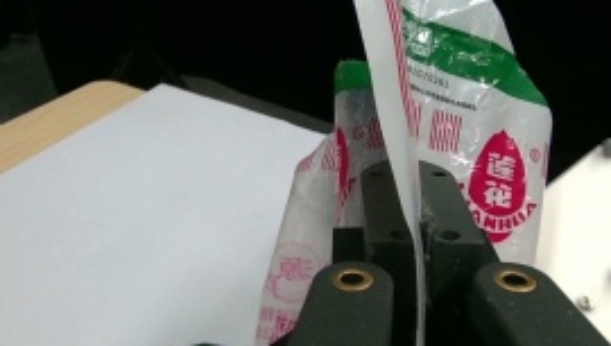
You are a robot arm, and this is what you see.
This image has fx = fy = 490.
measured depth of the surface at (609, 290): 5.6 inches
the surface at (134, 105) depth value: 24.4 inches
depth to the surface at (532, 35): 46.5 inches
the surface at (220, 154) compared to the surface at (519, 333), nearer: the surface at (519, 333)
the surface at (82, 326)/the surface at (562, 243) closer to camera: the surface at (562, 243)
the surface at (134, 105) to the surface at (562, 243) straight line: 22.0 inches
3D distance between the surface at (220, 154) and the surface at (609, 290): 17.9 inches
